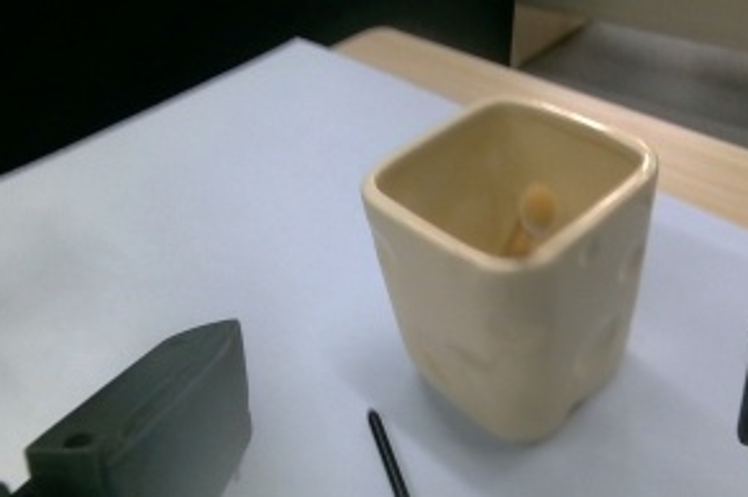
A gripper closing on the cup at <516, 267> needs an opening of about 9.9 cm.
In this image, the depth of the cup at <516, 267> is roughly 15.9 cm.
